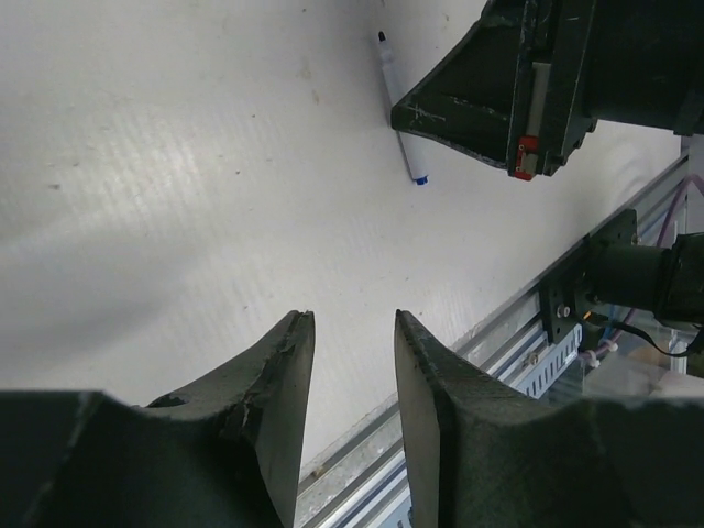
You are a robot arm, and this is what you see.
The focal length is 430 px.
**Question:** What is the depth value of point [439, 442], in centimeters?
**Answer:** ~7.1 cm.

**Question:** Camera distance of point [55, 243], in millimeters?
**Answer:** ~159 mm.

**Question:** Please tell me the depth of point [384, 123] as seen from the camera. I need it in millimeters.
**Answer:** ~248 mm.

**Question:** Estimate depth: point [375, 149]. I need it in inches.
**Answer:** ~9.7 in.

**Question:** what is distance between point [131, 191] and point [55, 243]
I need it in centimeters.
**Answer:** ~3.3 cm.

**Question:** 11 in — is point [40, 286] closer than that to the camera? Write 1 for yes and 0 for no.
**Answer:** 1

